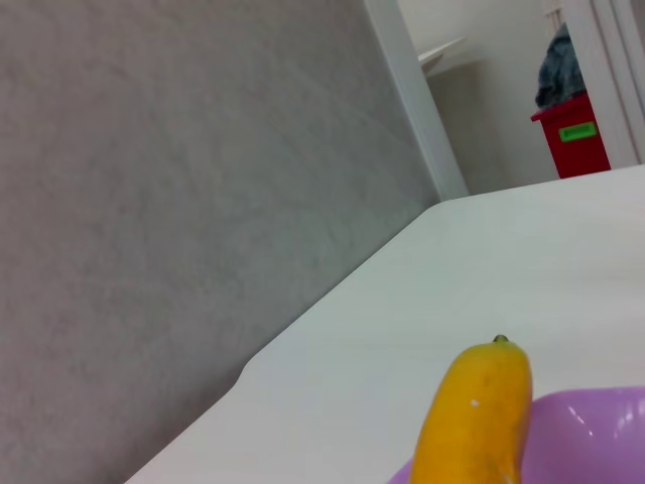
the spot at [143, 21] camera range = 23 in.
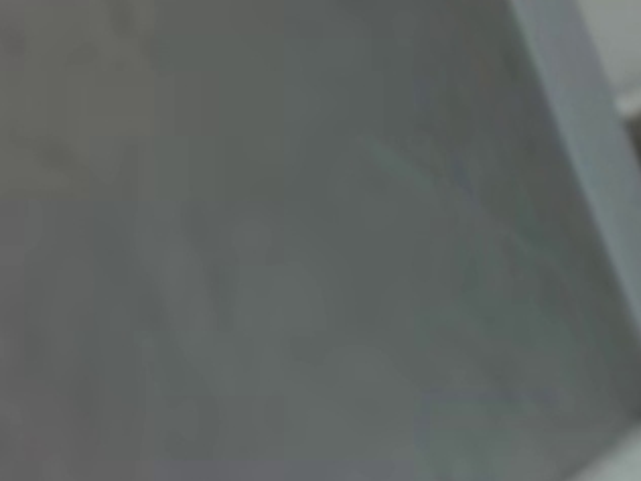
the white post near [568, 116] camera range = 36 in.
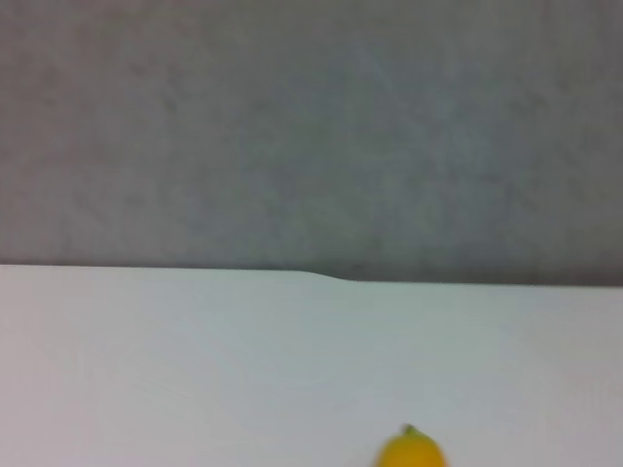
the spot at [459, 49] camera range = 20 in.
